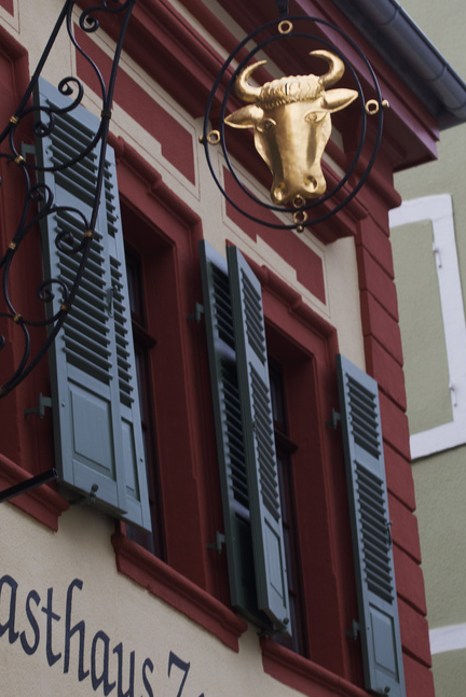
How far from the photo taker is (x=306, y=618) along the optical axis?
19768 mm

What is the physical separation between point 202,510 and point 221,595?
0.38 metres

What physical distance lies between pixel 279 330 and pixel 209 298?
1942 millimetres

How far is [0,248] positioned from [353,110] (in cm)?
750

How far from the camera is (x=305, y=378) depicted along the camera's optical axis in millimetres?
20783

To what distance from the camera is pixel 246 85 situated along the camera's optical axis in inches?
556

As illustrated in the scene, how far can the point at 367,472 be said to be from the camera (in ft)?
67.8

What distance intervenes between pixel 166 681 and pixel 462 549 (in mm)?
13271

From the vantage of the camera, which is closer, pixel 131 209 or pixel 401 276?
pixel 131 209

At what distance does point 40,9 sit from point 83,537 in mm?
2829

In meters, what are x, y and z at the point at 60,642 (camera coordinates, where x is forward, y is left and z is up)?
(14.57, 0.61, -1.05)

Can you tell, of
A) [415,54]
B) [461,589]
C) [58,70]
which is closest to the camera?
[58,70]

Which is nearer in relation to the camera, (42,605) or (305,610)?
(42,605)

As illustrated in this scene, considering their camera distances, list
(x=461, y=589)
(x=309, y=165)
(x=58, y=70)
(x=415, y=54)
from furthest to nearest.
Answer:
(x=461, y=589) → (x=415, y=54) → (x=58, y=70) → (x=309, y=165)

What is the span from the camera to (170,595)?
16343mm

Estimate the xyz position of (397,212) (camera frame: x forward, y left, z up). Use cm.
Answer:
(3152, -127, 105)

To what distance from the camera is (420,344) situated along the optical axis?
3041 cm

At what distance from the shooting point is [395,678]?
2000cm

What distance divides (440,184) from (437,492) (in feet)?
9.41

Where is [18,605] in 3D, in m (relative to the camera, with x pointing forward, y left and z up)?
(14.13, 0.74, -0.89)

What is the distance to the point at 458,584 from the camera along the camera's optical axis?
2901 cm

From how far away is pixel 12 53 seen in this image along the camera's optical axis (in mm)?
16449

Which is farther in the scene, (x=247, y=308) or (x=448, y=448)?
(x=448, y=448)
